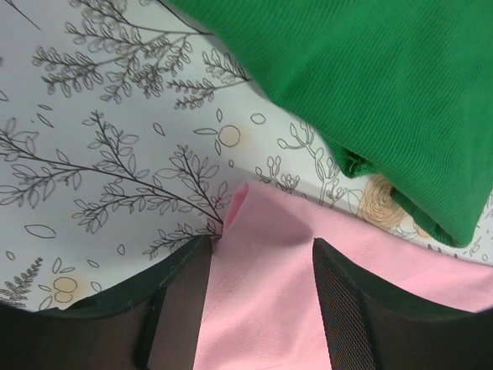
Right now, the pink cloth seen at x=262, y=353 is 7 cm from the gripper tips.
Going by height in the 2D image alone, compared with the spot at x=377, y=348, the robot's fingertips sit higher.
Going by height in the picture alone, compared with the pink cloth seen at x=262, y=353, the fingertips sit higher.
